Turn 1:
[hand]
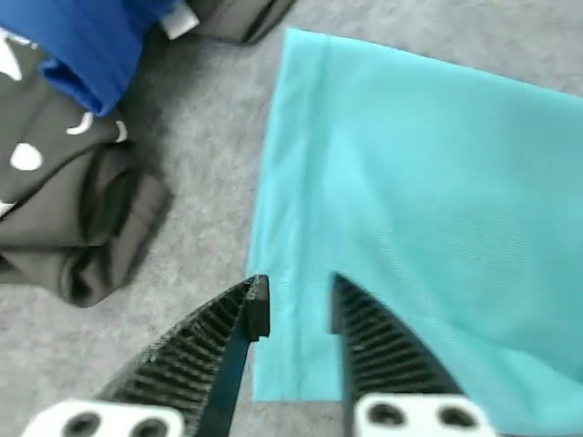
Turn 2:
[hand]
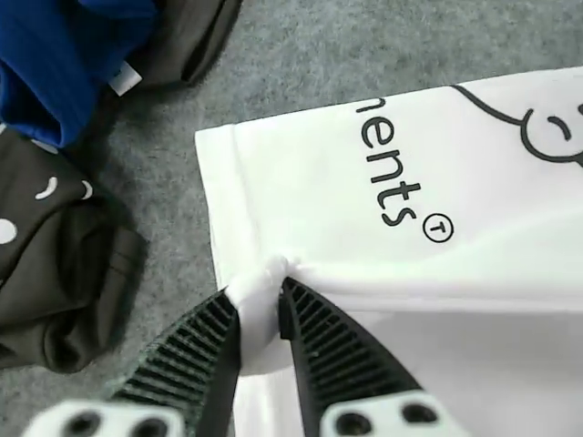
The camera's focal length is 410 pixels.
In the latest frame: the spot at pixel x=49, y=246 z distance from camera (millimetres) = 159
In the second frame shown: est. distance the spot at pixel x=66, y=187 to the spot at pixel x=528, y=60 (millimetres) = 195
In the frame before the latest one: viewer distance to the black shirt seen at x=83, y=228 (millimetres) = 162
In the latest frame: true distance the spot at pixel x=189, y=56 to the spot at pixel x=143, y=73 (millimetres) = 23
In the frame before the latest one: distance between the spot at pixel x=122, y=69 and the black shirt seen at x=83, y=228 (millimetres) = 63
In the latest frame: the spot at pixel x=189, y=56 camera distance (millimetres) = 189
